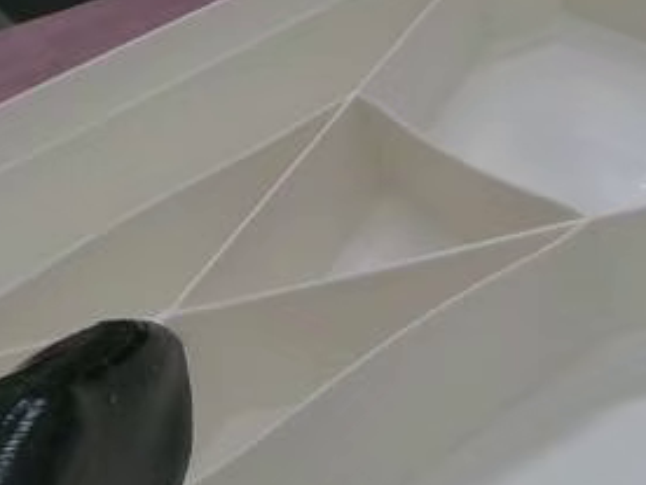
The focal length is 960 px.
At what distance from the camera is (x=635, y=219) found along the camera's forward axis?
0.561ft

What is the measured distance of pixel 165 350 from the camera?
9.9cm

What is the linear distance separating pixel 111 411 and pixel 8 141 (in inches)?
7.89

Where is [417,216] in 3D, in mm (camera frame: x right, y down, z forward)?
(24, -6, 239)

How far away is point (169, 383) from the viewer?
0.100 meters

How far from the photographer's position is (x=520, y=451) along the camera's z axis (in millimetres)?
171

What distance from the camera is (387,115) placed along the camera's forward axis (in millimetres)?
239

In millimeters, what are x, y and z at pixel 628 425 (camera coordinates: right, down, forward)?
(55, 33, 167)

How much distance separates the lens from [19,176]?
10.53 inches

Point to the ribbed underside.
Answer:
(593, 155)

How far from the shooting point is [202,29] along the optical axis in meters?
0.287

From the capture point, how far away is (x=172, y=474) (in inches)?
3.99

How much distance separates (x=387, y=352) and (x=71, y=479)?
96 mm
